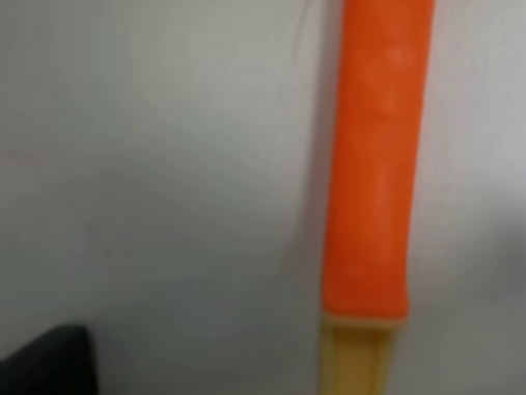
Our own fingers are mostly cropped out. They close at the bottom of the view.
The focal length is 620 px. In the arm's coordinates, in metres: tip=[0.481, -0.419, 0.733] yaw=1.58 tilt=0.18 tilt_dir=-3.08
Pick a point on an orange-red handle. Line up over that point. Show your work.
Orange-red handle: pixel (388, 10)
Going straight down, the gripper lands at: (354, 381)
Gap right in the picture ≈ 0.006 m
Gap up in the picture ≈ 0.066 m
Picture right, in the arm's axes = (cos(yaw), sin(yaw)) = (cos(1.58), sin(1.58)) = (-0.009, 1.000)
Picture up, in the arm's axes = (-sin(yaw), cos(yaw)) = (-1.000, -0.009)
Move = gap right · picture right + gap up · picture up = 0.006 · (-0.009, 1.000) + 0.066 · (-1.000, -0.009) = (-0.066, 0.005) m
Target = tip + move = (0.481, -0.419) + (-0.066, 0.005) = (0.415, -0.414) m
Length of the move = √((-0.066)² + 0.005²) = 0.066 m
Lined up before the move (within 0.02 m)? 0.066 ≥ 0.02, so no
